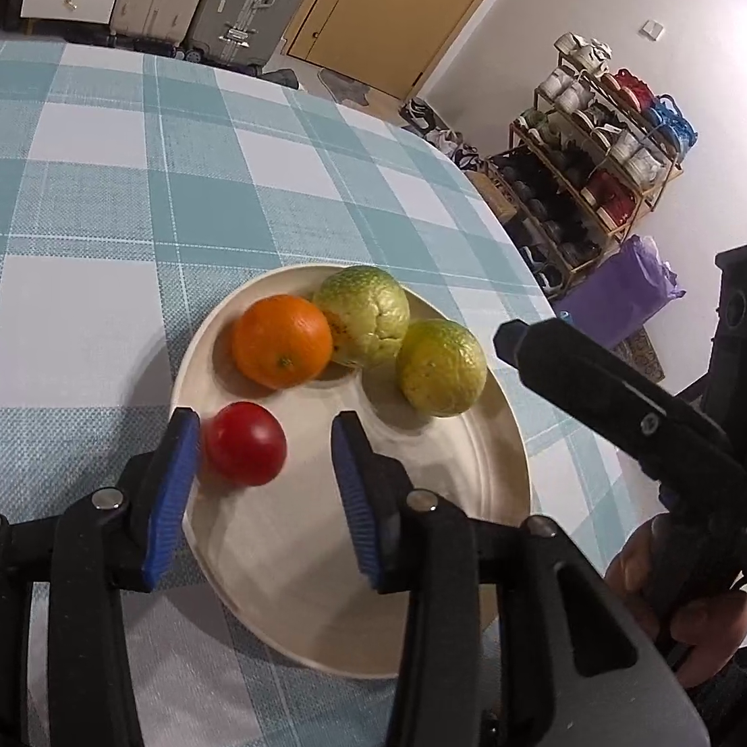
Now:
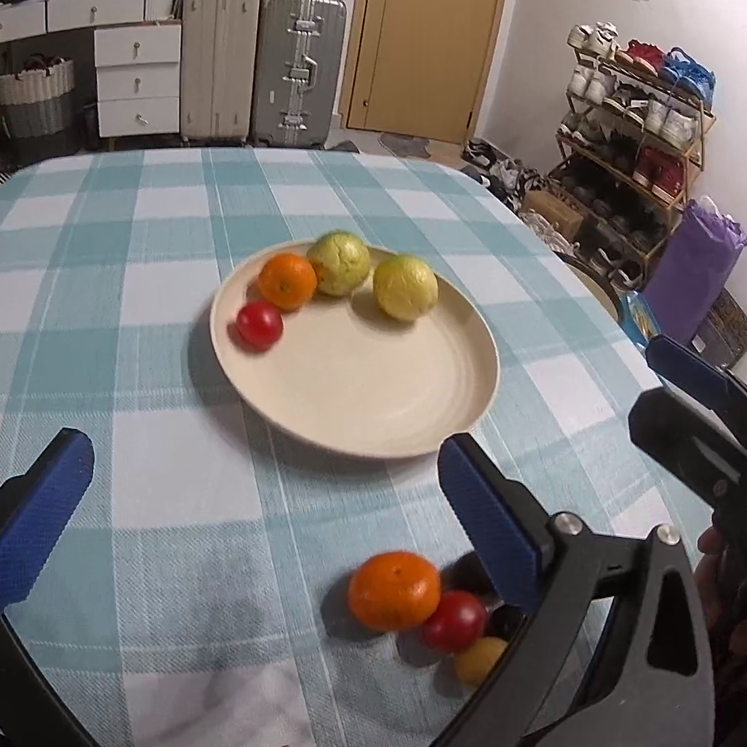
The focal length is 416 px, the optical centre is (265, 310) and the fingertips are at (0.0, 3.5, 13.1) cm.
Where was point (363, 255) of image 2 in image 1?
[404, 323]
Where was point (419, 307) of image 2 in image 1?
[463, 407]
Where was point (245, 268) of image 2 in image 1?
[221, 311]
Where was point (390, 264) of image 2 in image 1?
[436, 340]
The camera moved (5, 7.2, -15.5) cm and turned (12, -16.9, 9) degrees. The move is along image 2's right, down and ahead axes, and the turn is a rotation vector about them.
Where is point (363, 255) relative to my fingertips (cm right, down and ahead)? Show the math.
In image 1: (404, 323)
Lens distortion: small
Corrected for the turn = (404, 323) rotated by (-12, 16.9, -9) degrees = (574, 385)
Disparity in x = 574 - 363 = 211 px
Pixels from centre = 574 - 265 = 309 px
Depth = (focal length * move right - pixels from centre * move ahead) / disparity = (416 * 5 - 309 * (-15.5)) / 211 = (2080 - (-4789.5)) / 211 = 6869.5 / 211 = 32.6 cm
Right of the camera ≈ 7.9 cm
Down from the camera ≈ -4.5 cm
From the fingertips = (right, down, depth) - fingertips = (7.9, -4.5, 32.6) - (0.0, 3.5, 13.1) = (7.9, -8.0, 19.5) cm
If I closed now, would that point be between the fingertips? no
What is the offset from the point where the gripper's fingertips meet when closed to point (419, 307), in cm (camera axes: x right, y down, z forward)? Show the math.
In image 1: (463, 407)
Lens distortion: large, but it has little effect on this depth
Corrected for the turn = (463, 407) rotated by (-12, 16.9, -9) degrees = (697, 486)
Disparity in x = 697 - 419 = 278 px
Pixels from centre = 697 - 265 = 432 px
Depth = (focal length * move right - pixels from centre * move ahead) / disparity = (416 * 5 - 432 * (-15.5)) / 278 = (2080 - (-6696)) / 278 = 8776 / 278 = 31.6 cm
Right of the camera ≈ 12.3 cm
Down from the camera ≈ -0.3 cm
From the fingertips = (right, down, depth) - fingertips = (12.3, -0.3, 31.6) - (0.0, 3.5, 13.1) = (12.3, -3.8, 18.5) cm
If I closed now, would that point be between the fingertips? no
